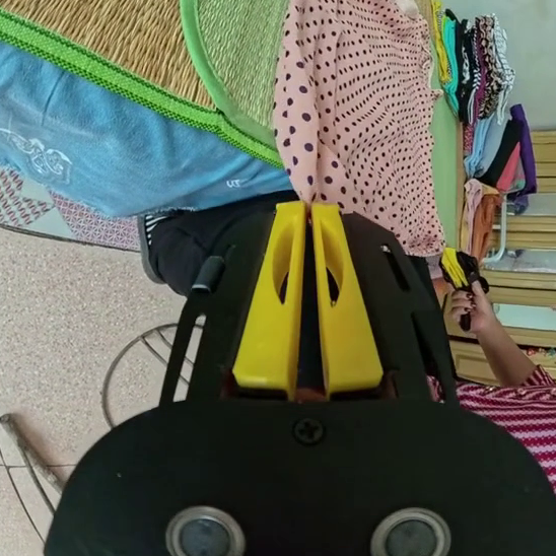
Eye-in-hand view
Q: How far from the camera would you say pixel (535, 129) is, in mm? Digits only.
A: 1420
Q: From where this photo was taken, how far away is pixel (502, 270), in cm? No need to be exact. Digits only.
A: 168
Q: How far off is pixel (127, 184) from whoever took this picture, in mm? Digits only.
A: 260
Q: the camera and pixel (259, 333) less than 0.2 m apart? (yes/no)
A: yes
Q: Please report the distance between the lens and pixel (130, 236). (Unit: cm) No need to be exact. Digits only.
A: 74
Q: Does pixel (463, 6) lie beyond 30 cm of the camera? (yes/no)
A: yes
